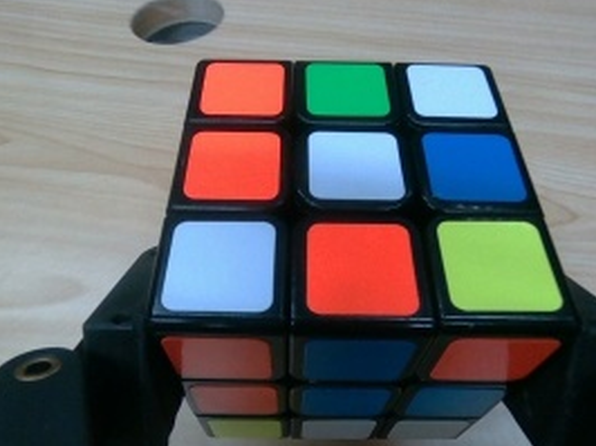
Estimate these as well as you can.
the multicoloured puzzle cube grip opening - 5.4 cm
